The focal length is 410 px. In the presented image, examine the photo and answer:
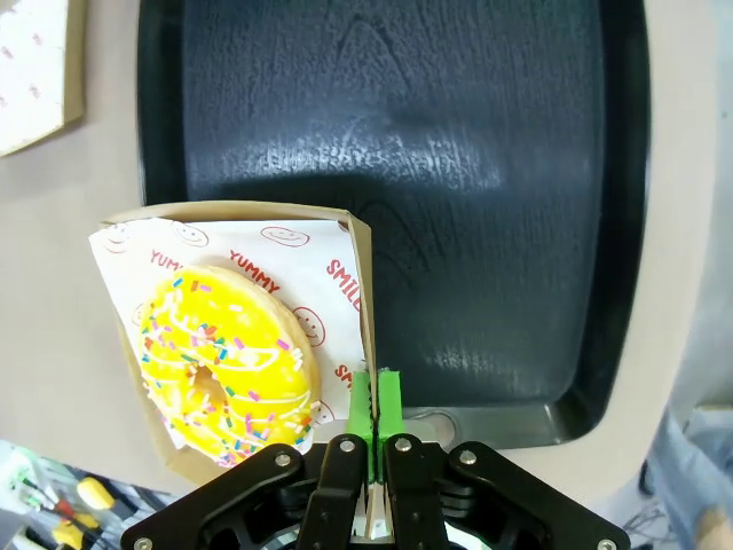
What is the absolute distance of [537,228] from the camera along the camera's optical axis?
22.6cm

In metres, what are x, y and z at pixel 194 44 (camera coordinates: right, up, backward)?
(-0.103, 0.143, -0.203)

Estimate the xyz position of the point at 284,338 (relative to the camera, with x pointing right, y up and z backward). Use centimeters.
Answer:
(-2.9, -1.9, -14.4)

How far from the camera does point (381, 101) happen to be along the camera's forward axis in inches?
8.25

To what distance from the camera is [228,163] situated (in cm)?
22.6

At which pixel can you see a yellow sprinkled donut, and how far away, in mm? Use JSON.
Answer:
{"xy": [223, 361], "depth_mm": 150}

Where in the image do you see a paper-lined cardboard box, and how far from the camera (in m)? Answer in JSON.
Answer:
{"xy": [288, 245], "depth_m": 0.141}

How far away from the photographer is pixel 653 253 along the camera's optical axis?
23.0 centimetres

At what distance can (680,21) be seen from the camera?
17.5 centimetres

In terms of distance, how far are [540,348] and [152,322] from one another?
22.3 cm

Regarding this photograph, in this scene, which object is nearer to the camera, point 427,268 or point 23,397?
point 427,268

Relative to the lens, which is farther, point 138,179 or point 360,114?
point 138,179

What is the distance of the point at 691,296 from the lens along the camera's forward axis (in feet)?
0.776

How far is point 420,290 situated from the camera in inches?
9.56

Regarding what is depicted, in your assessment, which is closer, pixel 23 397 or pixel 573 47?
pixel 573 47

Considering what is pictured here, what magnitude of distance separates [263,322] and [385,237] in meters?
0.110

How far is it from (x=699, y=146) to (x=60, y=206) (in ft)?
1.501

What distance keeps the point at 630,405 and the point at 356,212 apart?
25.2 centimetres

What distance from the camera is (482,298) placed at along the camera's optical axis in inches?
9.54
